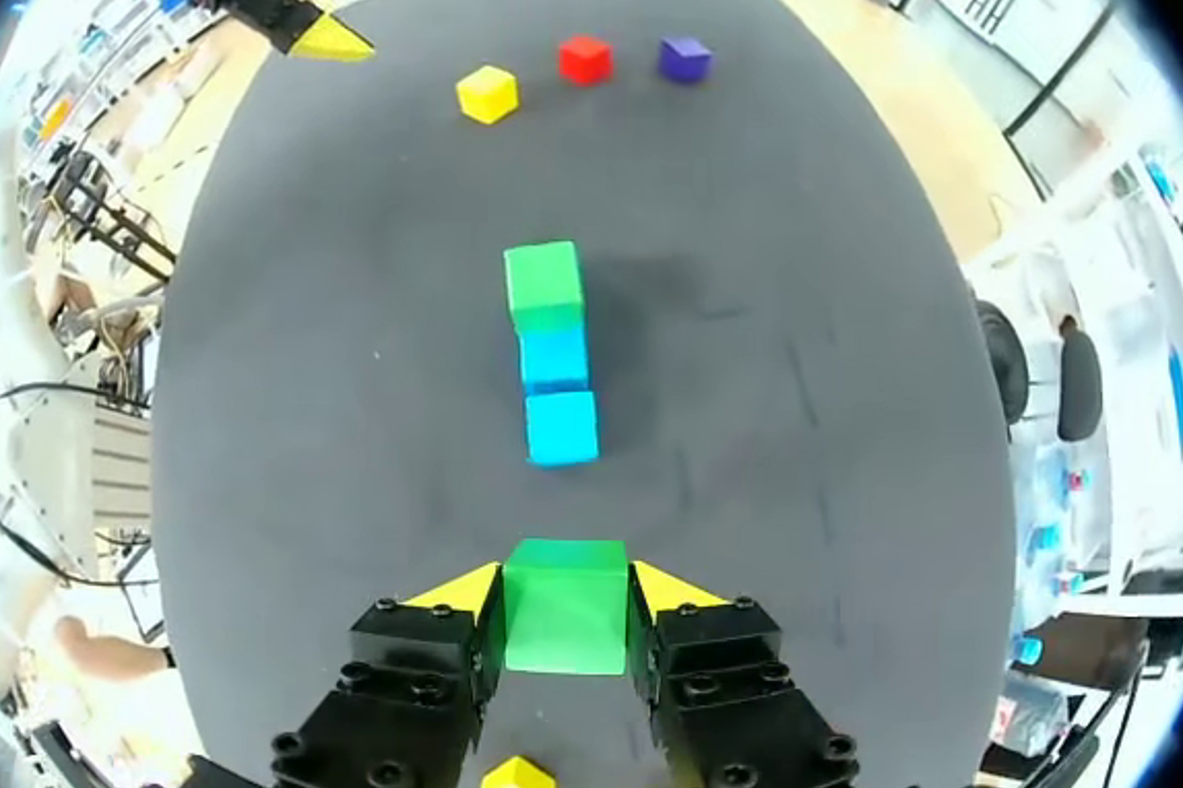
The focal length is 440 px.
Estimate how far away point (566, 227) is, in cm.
24.6
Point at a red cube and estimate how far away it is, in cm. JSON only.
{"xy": [583, 54], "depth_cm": 24.6}
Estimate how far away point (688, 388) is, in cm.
22.8
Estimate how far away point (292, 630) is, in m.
0.195
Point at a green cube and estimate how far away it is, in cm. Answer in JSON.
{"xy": [541, 275], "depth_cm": 17.6}
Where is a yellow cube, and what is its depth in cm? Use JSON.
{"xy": [488, 93], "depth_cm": 23.6}
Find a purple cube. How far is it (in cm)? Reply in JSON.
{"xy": [684, 58], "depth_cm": 25.4}
